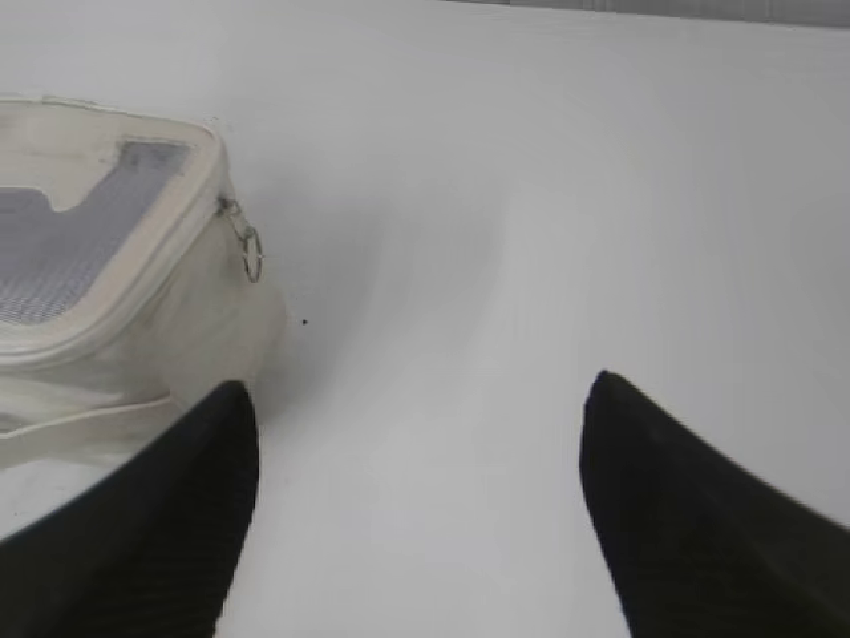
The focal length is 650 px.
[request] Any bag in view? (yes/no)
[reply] yes
